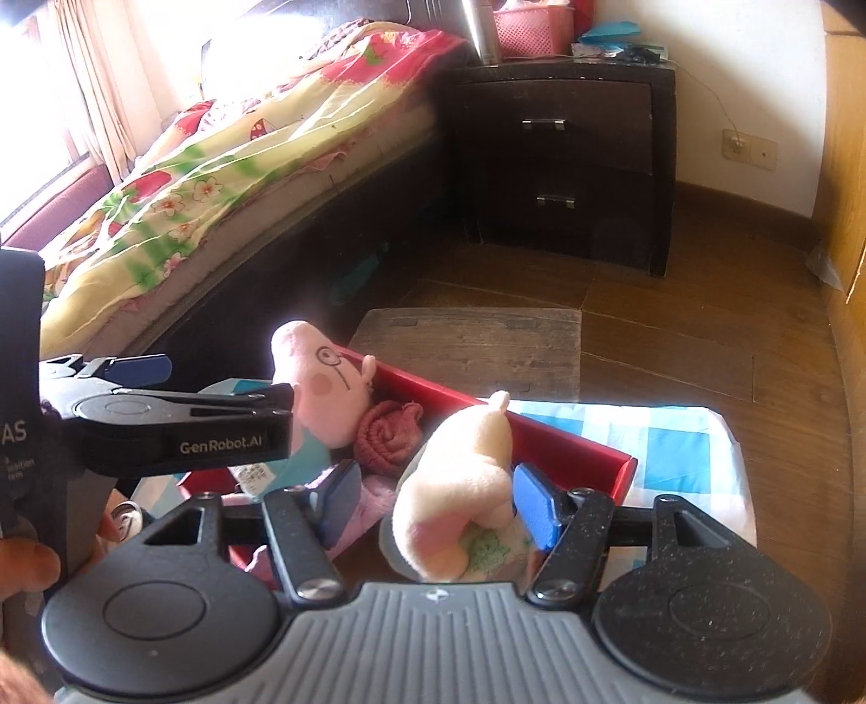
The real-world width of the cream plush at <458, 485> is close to 6.0 cm.
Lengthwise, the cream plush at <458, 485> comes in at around 8.5 cm.
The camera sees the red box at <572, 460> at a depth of 23.1 cm.
